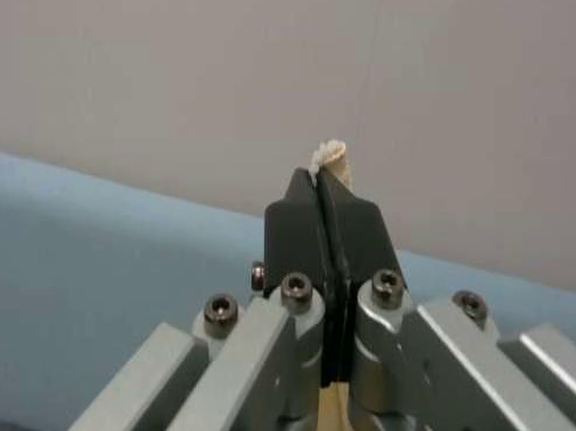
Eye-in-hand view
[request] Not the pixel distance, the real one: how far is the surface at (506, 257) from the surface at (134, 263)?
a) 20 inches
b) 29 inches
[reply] b
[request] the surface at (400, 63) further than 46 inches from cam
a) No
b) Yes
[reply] a
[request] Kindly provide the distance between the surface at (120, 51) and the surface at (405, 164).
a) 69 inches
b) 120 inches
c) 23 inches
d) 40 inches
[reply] c
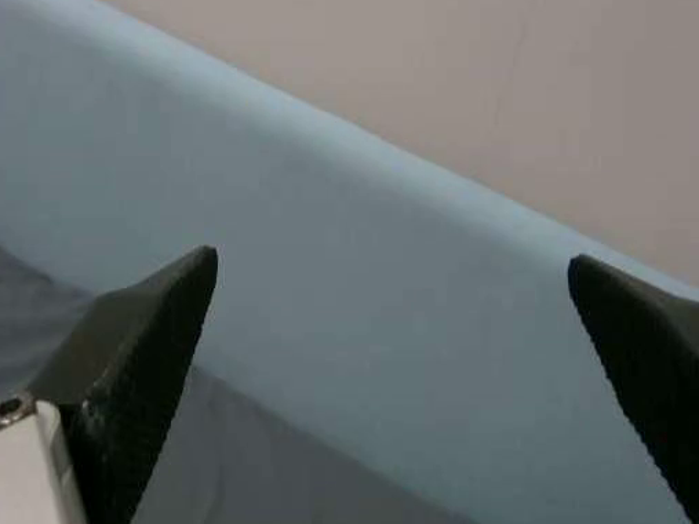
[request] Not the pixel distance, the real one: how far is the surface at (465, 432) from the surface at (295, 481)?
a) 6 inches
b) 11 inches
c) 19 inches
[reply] b
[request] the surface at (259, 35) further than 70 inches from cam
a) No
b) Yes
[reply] a
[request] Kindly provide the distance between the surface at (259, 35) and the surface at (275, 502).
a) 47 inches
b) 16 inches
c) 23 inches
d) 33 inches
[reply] c
